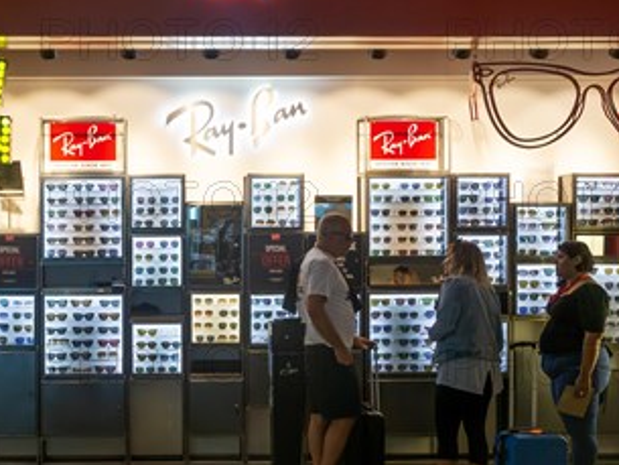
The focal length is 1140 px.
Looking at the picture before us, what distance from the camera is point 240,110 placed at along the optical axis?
8.83 metres

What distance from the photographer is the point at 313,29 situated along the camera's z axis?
6.54m

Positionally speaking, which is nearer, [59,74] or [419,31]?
[419,31]

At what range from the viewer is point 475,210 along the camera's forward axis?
846 cm

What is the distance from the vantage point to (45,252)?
8.13m

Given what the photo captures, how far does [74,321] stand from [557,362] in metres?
3.39

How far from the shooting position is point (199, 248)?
8293 millimetres

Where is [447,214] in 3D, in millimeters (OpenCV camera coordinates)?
(1001, -134, 8412)

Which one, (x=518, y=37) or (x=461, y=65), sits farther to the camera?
(x=461, y=65)

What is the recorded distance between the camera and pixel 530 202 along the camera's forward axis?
895cm

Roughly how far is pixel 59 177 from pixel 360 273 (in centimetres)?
228

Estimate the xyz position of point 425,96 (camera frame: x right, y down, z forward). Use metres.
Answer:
(0.90, -1.06, 8.97)

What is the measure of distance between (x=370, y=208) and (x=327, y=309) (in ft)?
5.30

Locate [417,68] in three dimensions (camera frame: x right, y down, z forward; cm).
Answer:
(83, -127, 886)

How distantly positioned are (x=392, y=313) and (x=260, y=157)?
1602mm

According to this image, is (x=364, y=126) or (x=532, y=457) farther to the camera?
(x=364, y=126)

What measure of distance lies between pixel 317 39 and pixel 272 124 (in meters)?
2.32

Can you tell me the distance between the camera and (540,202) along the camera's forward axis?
8.93 meters

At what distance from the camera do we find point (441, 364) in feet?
22.5

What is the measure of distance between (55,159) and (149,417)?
6.63ft

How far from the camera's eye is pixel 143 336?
828 cm
